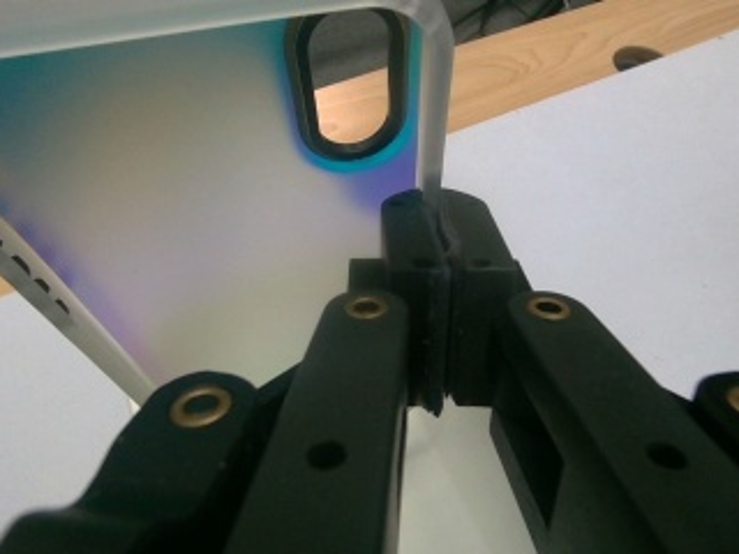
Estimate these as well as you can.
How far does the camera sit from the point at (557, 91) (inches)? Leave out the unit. 14.8
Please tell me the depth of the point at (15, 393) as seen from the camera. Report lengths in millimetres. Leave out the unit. 239
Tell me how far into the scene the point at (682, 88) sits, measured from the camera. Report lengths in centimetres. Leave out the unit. 35.1
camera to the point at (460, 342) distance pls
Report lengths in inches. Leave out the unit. 3.6
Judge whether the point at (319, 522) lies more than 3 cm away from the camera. yep
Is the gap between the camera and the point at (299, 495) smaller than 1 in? nope
